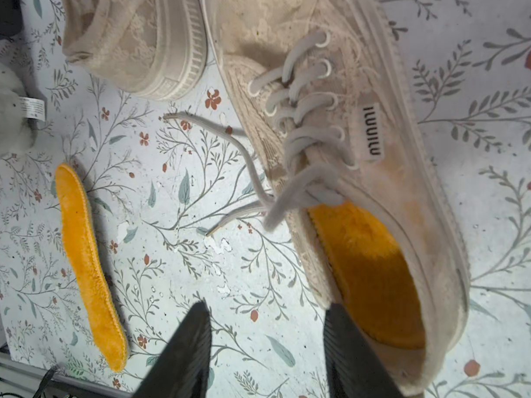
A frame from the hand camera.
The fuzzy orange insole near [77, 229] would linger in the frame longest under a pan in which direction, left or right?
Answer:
left
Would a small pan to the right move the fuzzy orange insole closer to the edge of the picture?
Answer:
yes
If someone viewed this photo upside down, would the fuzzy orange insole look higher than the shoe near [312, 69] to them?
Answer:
yes
